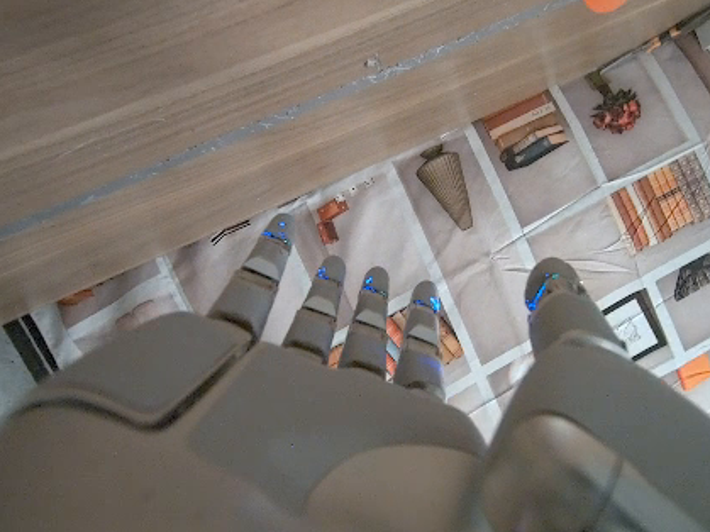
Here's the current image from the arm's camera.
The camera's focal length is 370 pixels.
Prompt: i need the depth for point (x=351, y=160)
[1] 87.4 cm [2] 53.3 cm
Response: 2

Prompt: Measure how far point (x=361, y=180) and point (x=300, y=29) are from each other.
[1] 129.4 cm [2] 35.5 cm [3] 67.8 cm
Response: 2

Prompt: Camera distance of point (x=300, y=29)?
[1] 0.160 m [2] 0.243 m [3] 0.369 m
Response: 2

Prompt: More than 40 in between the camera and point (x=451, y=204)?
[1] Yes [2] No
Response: 2

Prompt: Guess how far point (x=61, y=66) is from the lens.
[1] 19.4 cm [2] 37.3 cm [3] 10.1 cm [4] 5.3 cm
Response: 1

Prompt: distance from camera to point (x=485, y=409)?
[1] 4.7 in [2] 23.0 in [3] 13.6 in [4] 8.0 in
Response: 2

